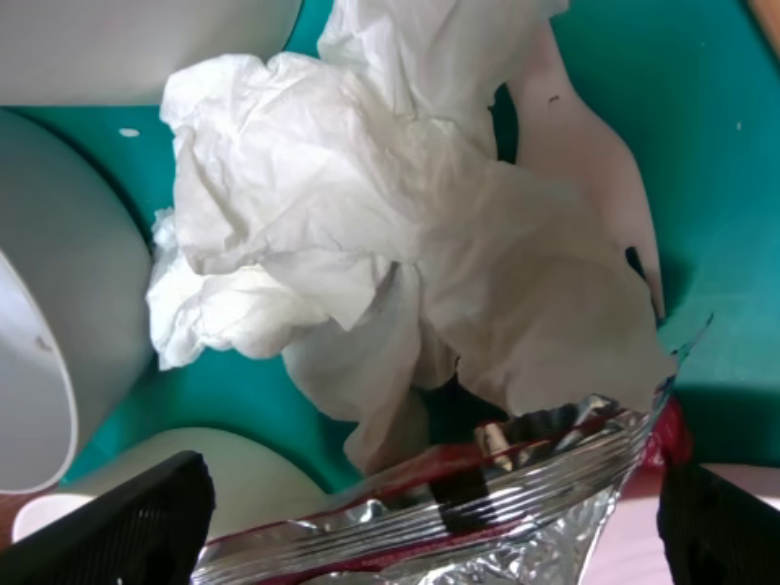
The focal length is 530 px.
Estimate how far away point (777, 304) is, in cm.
12.0
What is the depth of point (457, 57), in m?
0.09
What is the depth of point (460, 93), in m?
0.09
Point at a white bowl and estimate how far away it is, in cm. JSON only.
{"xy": [33, 259], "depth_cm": 11.7}
